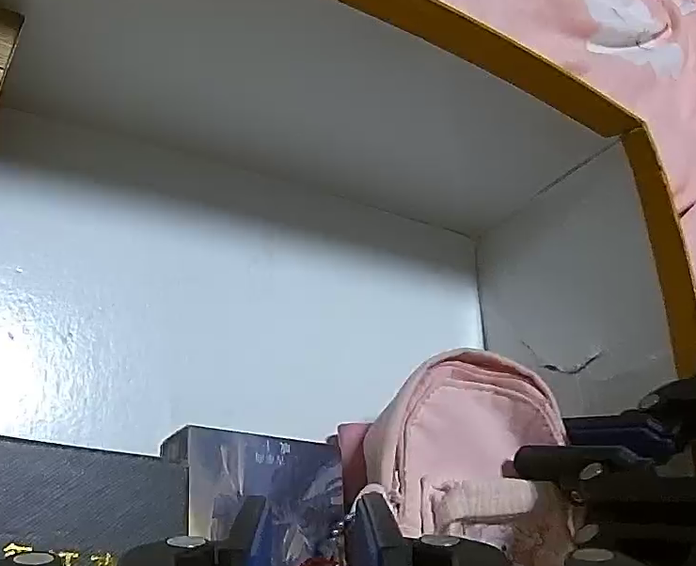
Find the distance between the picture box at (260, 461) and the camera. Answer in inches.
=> The picture box at (260, 461) sits about 8.5 in away.
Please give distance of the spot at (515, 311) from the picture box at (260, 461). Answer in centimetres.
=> Around 15.2 cm, point to point.
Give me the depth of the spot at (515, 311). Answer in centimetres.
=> Approximately 31.7 cm.
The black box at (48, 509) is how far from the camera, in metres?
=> 0.166 m.
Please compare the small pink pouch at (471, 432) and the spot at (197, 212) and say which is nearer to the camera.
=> That would be the small pink pouch at (471, 432).
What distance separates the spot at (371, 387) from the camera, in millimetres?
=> Approximately 279 mm.
